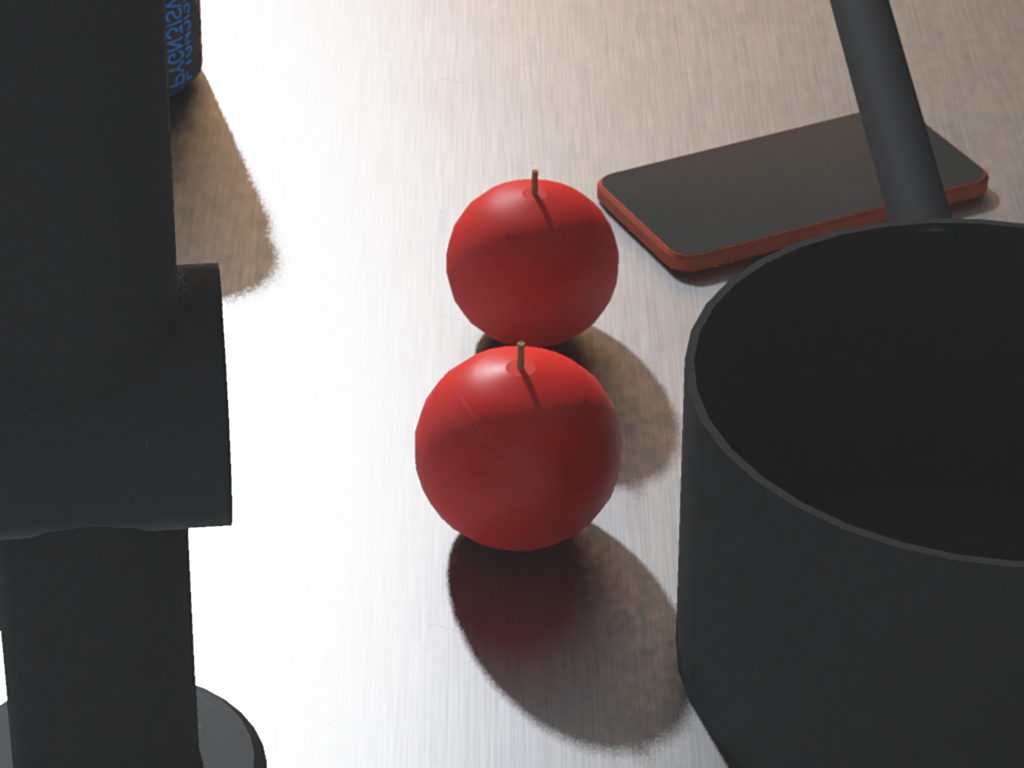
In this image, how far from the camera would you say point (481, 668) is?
3.373ft

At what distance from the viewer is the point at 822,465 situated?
109.7 centimetres

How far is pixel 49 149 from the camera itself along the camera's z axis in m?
0.763

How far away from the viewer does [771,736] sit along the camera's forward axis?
97.0 cm

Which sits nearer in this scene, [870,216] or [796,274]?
[796,274]

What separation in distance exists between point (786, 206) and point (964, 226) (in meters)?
0.221

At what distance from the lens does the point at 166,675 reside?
0.890 metres

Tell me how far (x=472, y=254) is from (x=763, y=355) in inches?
6.15

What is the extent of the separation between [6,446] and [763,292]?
313 mm

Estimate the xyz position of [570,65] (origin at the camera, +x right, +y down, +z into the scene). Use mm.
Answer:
(27, -146, 1389)

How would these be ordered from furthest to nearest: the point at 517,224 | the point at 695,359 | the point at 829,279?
1. the point at 517,224
2. the point at 829,279
3. the point at 695,359

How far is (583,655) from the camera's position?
1035mm

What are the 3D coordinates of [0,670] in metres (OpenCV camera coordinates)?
(-0.172, 0.096, 1.022)

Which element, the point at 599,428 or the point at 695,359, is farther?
the point at 599,428

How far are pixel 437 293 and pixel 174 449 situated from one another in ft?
1.334

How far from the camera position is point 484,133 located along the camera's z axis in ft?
4.379

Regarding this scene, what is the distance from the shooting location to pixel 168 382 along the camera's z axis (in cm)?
82.4
